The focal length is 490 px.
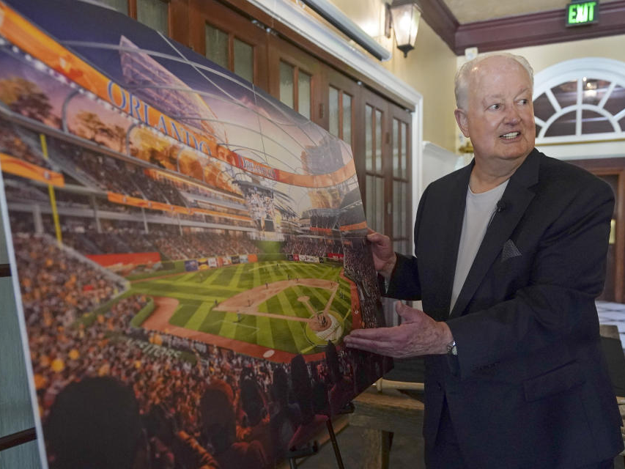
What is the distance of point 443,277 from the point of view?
1.30 metres

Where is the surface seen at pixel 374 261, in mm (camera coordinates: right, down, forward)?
(191, 85, 1523)

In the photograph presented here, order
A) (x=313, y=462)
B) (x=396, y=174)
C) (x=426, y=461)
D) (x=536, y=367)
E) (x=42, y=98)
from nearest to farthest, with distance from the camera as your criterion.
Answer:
(x=42, y=98)
(x=536, y=367)
(x=426, y=461)
(x=313, y=462)
(x=396, y=174)

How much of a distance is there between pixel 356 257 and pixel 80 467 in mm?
921

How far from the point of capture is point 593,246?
1.09 metres

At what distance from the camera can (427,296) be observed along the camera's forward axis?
4.44 feet

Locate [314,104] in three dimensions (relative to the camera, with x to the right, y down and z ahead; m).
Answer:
(0.01, -0.69, 2.61)

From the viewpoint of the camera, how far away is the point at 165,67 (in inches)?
32.3

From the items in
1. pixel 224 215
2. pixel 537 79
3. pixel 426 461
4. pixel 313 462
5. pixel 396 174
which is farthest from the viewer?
pixel 537 79

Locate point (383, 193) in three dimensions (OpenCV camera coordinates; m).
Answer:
(0.52, -0.30, 3.58)

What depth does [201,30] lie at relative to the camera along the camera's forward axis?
70.9 inches

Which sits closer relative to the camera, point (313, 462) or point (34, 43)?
point (34, 43)

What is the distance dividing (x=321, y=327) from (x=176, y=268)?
47 cm

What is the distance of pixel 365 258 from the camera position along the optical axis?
1452mm

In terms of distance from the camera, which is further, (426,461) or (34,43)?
(426,461)

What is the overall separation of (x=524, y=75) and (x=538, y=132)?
4201mm

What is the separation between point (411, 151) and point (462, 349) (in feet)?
10.7

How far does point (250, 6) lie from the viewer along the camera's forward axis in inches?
79.5

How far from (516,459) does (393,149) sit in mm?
2889

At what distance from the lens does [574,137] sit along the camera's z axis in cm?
474

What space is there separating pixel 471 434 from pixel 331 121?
203 cm

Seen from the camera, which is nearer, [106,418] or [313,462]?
[106,418]

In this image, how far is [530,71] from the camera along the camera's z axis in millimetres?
1245
